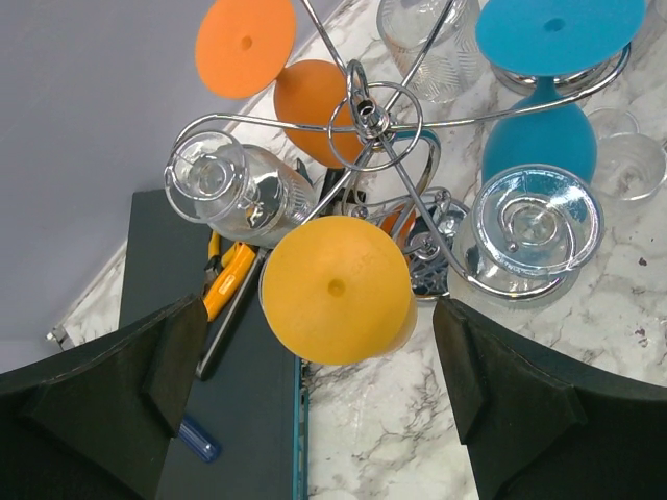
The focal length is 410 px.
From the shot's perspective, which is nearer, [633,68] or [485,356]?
[485,356]

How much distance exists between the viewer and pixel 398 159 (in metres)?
0.23

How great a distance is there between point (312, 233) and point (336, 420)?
0.38 meters

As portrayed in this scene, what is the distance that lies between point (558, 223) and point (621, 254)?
36.6 cm

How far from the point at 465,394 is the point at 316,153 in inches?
11.14

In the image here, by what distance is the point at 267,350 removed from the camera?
1.727ft

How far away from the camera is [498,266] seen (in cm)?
18.6

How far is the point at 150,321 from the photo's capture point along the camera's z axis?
113mm

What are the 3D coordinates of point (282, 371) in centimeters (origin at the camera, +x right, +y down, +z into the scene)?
(-6.8, 14.7, 51.5)

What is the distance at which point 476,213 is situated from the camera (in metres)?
0.19

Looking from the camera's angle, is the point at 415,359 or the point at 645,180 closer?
the point at 645,180

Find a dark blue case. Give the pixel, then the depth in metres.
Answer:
(240, 397), 0.523 metres

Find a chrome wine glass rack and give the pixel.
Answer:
(367, 115)

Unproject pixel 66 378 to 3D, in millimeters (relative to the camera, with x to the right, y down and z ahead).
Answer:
(-51, 23, 76)

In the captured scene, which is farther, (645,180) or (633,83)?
(633,83)

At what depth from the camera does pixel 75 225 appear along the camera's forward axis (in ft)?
2.01

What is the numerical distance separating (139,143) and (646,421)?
66.5 cm

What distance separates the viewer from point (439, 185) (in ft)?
1.79

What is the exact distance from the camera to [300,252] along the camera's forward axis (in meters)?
0.21

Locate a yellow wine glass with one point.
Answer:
[334, 286]
